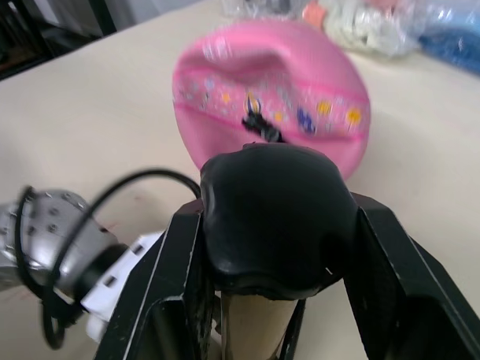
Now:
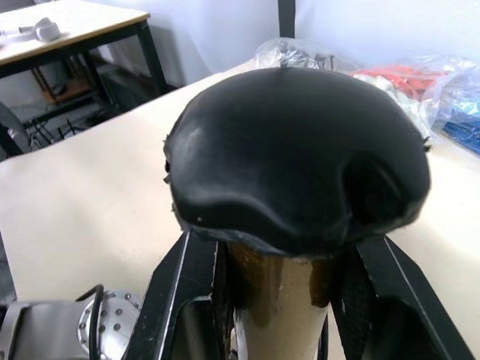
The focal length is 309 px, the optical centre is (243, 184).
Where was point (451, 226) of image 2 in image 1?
[431, 131]
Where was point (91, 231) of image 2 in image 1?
[32, 169]
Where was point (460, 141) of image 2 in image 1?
[434, 53]
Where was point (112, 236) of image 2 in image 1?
[57, 172]
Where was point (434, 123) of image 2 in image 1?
[408, 35]
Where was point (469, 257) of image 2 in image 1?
[452, 156]
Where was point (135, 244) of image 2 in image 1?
[85, 177]
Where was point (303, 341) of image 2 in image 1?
on the gripper
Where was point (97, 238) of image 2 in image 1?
[38, 176]
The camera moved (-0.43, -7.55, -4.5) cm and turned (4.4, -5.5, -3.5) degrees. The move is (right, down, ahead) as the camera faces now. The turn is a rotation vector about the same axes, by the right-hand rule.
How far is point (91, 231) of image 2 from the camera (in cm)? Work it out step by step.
Match in image 1: (32, 169)
Lens distortion: small
With the camera's turn undone = (32, 169) rotated by (-4.4, 5.5, 3.5) degrees = (74, 182)
Parallax in y = 182 - 231 = -49 px
Pixels from centre = 182 - 184 = -2 px
Depth = (focal length × move down - pixels from centre × move ahead) / parallax = (309 × (-7.55) - (-2) × (-4.5)) / (-49) = (-2332.95 - 9) / (-49) = -2341.95 / (-49) = 47.8 cm
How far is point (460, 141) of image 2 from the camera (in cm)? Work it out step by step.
Match in image 1: (434, 53)
Lens distortion: small
With the camera's turn undone = (434, 53) rotated by (-4.4, 5.5, 3.5) degrees = (479, 85)
Parallax in y = 85 - 141 = -56 px
Pixels from centre = 85 - 184 = -99 px
Depth = (focal length × move down - pixels from centre × move ahead) / parallax = (309 × (-7.55) - (-99) × (-4.5)) / (-56) = (-2332.95 - 445.5) / (-56) = -2778.45 / (-56) = 49.6 cm
